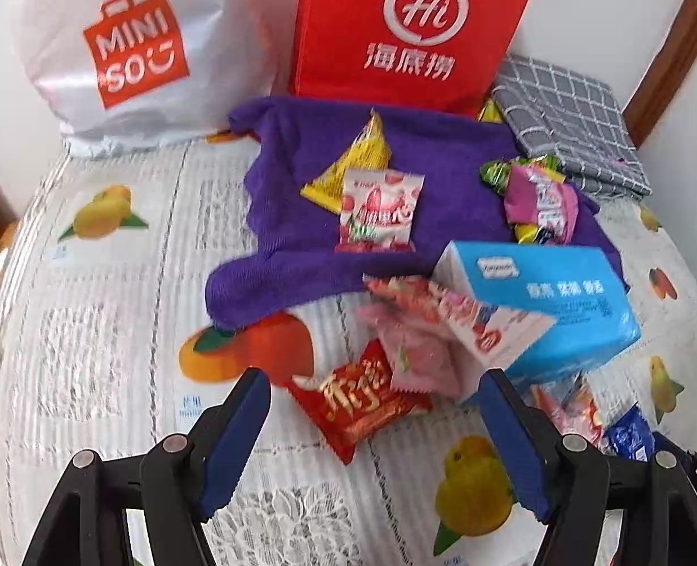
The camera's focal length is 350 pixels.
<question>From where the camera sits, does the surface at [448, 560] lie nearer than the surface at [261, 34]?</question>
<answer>Yes</answer>
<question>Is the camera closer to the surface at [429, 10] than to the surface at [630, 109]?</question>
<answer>Yes</answer>
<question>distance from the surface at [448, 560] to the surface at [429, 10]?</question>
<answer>About 43.7cm apart.</answer>
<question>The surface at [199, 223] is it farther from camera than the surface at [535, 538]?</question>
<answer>Yes</answer>
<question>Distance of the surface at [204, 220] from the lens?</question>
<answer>I'd say 25.5cm.</answer>
